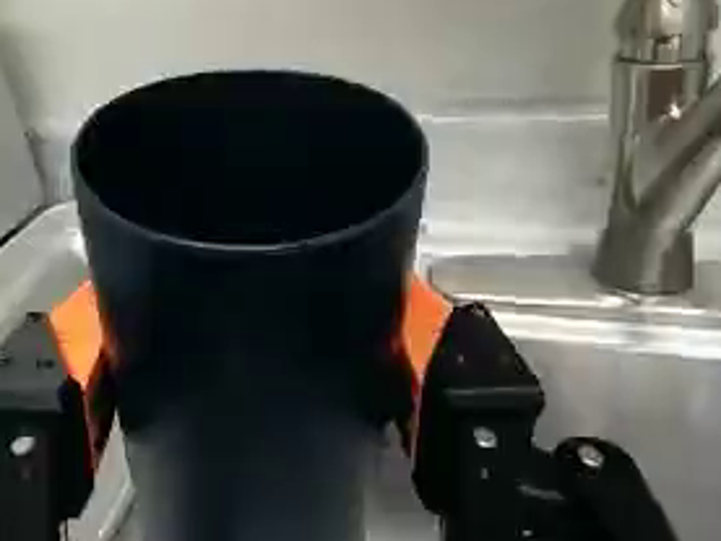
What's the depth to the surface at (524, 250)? ~49.2 centimetres
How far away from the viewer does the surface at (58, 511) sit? ~11.4 centimetres
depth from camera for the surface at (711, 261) ~45.5 centimetres
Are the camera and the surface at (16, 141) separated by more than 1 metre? no
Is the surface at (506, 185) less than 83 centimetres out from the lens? yes
